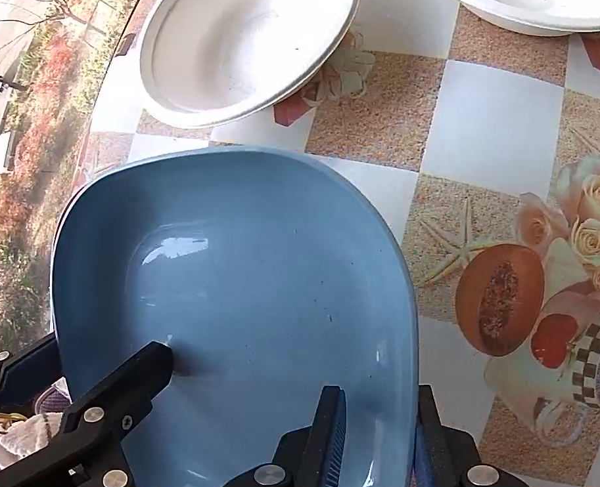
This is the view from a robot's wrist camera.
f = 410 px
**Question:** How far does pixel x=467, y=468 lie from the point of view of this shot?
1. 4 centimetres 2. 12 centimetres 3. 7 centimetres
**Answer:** 3. 7 centimetres

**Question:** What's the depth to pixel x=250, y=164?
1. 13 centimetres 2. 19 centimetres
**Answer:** 1. 13 centimetres

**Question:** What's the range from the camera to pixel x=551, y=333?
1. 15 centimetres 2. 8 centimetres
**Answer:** 1. 15 centimetres

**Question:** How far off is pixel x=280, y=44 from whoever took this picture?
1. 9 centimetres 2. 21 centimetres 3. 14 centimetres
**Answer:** 2. 21 centimetres

